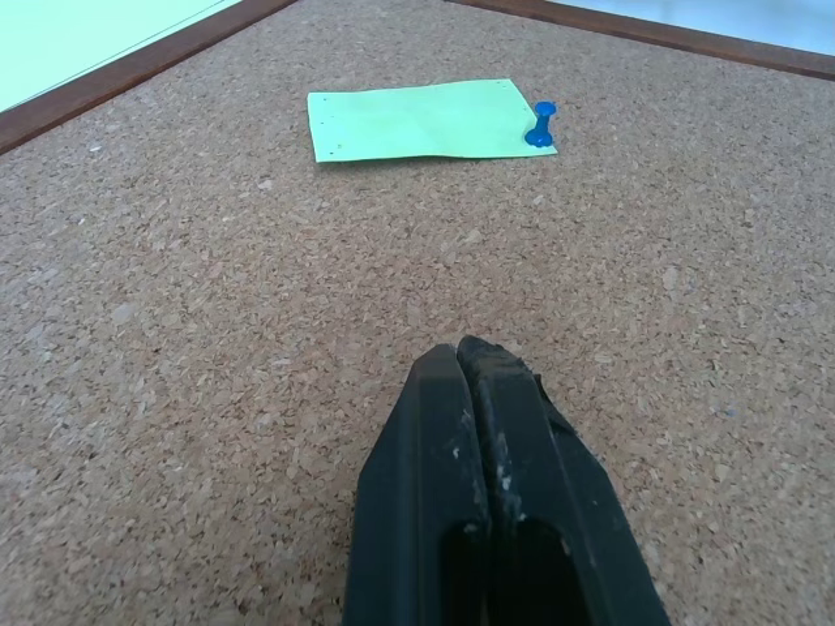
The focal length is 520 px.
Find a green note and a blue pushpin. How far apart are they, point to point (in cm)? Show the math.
Green note: pixel (425, 120), depth ≈ 16.8 cm
Blue pushpin: pixel (543, 123), depth ≈ 15.7 cm
Offset across the image ≈ 3.6 cm
Depth offset = 16.8 - 15.7 = 1.1 cm
Straight-line distance = √(offset across the image² + depth offset²) = √(3.6² + 1.1²) = 3.8 cm
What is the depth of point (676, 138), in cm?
16.6
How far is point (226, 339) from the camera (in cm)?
11.0
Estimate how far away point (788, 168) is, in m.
0.157
